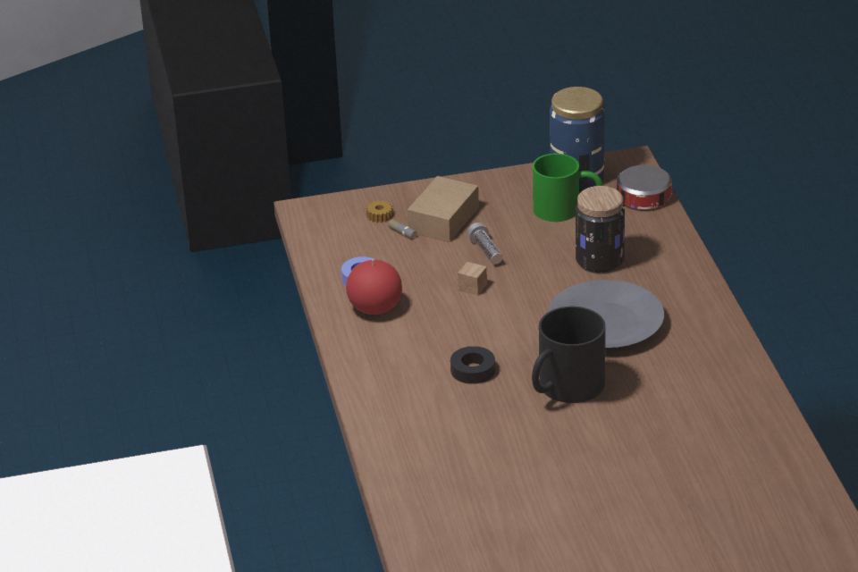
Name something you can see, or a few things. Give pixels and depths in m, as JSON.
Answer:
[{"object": "jar", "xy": [579, 130], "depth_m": 3.590}, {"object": "gear", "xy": [379, 211], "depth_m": 3.606}]

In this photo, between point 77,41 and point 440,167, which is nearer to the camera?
point 440,167

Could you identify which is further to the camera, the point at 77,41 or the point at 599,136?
the point at 77,41

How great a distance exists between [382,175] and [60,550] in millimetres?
3106

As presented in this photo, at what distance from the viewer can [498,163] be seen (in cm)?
543.7

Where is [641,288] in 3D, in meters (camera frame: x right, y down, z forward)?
(0.311, 0.003, 3.407)

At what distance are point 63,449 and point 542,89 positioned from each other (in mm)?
1679

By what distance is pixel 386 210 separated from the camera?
11.835 feet

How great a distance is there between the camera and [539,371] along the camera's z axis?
3.174 meters

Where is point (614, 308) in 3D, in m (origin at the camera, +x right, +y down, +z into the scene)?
(0.270, 0.033, 3.393)

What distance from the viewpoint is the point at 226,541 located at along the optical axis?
2.366m

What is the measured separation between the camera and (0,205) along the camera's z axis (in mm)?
5366

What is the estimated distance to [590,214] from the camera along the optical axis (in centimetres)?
341.8

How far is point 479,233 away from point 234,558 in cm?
109.5

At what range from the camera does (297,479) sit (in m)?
4.524

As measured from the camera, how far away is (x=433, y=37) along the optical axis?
5.936 meters

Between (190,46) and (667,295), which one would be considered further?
(190,46)

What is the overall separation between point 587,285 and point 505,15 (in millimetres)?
2690
